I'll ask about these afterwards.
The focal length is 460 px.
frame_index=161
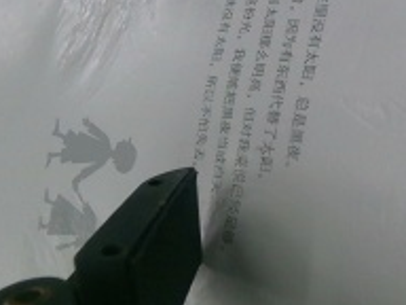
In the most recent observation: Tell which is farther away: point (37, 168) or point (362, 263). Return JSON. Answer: {"result": "point (37, 168)"}
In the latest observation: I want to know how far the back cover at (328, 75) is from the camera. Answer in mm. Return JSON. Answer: {"result_mm": 94}
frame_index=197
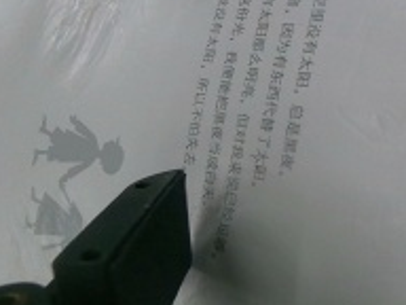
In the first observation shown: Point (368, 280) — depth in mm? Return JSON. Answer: {"result_mm": 81}
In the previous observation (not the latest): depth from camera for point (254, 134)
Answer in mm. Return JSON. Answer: {"result_mm": 91}
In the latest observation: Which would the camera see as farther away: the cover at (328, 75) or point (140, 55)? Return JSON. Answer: {"result": "point (140, 55)"}
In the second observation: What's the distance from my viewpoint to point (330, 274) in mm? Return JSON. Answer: {"result_mm": 78}
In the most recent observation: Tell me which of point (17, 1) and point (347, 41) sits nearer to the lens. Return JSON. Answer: {"result": "point (347, 41)"}
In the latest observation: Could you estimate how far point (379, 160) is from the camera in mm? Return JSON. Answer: {"result_mm": 76}
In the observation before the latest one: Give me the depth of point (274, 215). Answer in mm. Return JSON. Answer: {"result_mm": 95}
